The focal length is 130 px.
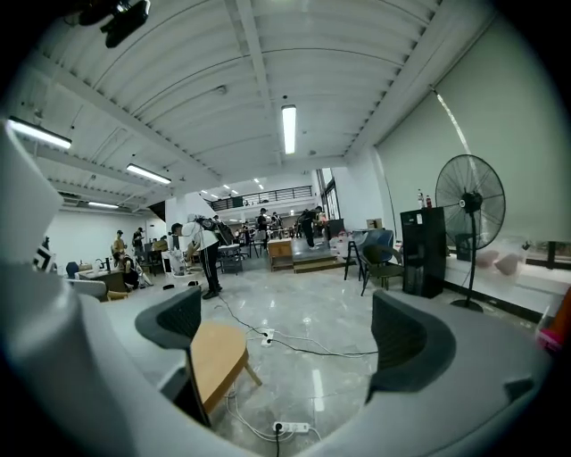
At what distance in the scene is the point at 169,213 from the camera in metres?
4.015

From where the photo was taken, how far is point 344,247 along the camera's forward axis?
291.0 centimetres

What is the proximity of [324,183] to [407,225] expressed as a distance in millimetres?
3335

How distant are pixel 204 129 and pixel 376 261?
343.0 centimetres

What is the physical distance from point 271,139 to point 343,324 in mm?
3251

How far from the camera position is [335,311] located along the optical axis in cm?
139.3

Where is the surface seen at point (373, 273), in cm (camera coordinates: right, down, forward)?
(105.5, 57.8, 135.9)

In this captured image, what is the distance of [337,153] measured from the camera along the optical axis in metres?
3.392

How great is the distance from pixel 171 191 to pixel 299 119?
4519mm

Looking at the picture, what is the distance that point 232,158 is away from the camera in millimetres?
3000

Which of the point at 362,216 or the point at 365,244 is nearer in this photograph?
the point at 365,244

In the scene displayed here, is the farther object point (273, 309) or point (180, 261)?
point (180, 261)

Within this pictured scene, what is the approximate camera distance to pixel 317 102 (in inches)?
65.20

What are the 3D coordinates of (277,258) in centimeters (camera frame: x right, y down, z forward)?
(-17.4, 92.5, 359.0)

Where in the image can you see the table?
(214, 357)

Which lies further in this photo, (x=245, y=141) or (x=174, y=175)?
(x=174, y=175)

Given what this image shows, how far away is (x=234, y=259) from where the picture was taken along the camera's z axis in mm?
3739

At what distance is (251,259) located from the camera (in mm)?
3865
